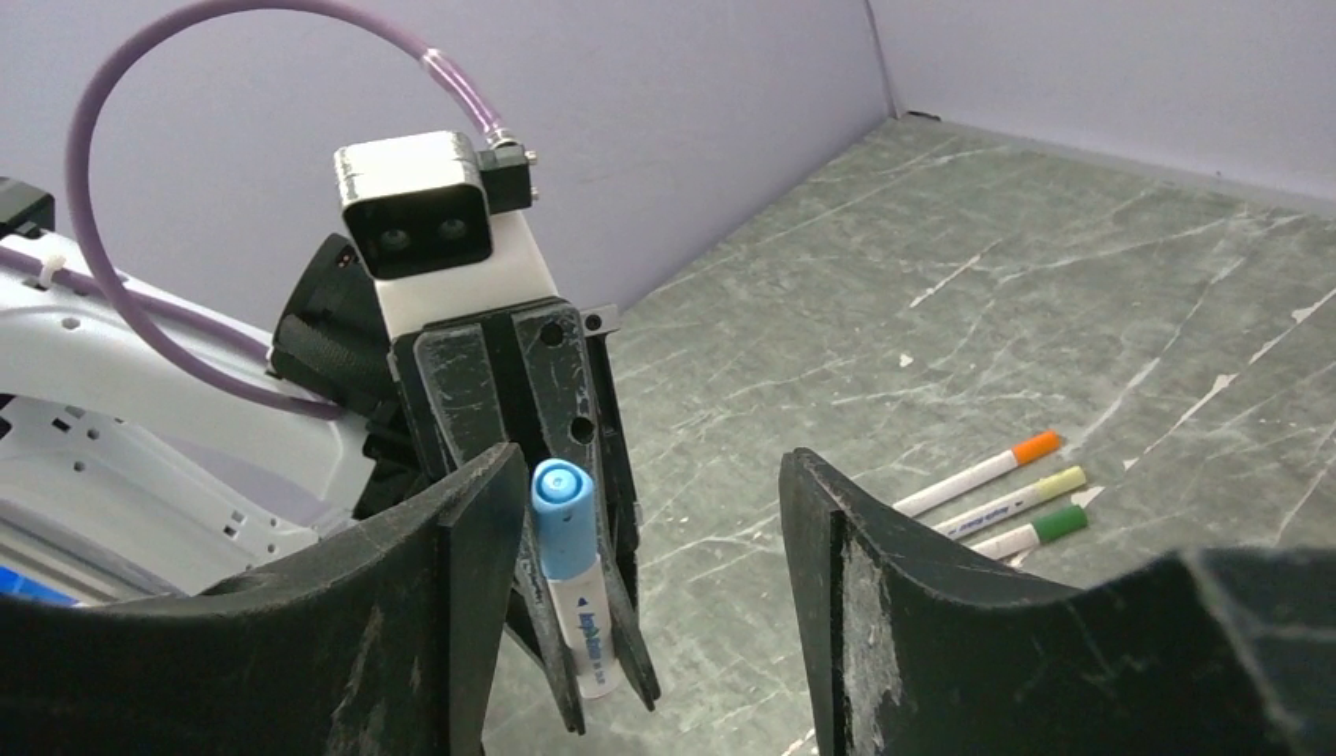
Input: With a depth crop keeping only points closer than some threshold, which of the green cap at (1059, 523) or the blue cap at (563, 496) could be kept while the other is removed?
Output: the blue cap
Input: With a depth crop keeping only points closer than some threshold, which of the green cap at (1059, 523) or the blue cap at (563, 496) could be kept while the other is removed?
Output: the blue cap
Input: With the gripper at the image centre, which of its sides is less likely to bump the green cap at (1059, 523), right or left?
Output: left
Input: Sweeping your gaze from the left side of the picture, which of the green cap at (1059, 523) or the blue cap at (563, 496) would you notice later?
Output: the green cap
